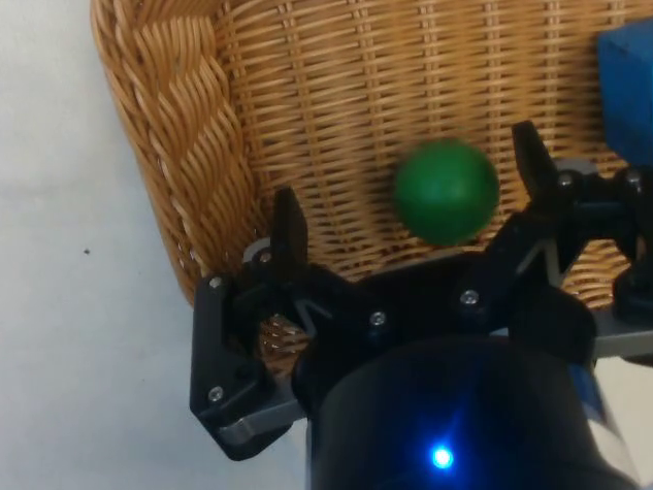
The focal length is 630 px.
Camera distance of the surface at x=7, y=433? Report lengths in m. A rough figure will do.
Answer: 0.38 metres
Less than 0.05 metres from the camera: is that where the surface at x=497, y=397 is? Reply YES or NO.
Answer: NO
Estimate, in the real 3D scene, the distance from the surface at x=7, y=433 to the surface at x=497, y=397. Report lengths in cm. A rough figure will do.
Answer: 36 centimetres
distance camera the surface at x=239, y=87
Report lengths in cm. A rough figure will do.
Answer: 27 centimetres
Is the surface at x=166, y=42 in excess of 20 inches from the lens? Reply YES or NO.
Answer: NO
